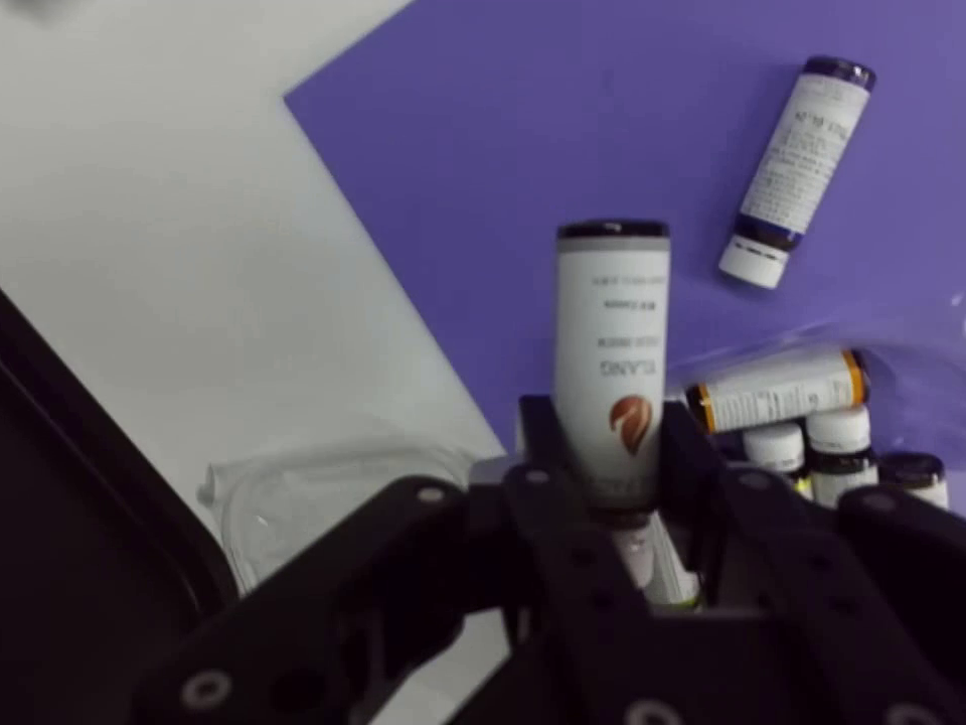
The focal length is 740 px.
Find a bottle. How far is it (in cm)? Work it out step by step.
Location: (611, 346)
Edges: (605, 508), (614, 223)
Size in the image = √((614 - 605)² + (508 - 223)²) = 285 px
Physical size ≈ 5.8 cm
Distance = focal length · physical size / size in the image = 740 · 5.8 / 285 = 15.1 cm
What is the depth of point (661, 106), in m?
0.276
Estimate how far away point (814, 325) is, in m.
0.290
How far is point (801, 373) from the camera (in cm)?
27.3
